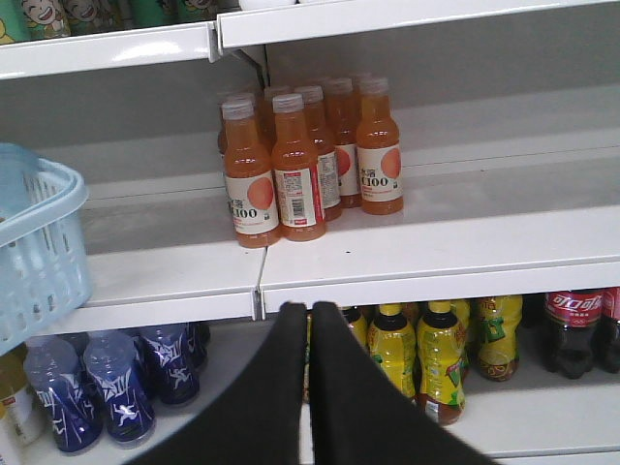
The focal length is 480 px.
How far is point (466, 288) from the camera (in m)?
0.554
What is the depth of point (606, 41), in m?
0.766
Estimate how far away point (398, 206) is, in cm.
72.7
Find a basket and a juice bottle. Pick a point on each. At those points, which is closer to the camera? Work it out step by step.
Basket: pixel (44, 271), depth ≈ 52.0 cm
Juice bottle: pixel (378, 130), depth ≈ 68.4 cm
Comparison: 52.0 < 68.4
Answer: basket
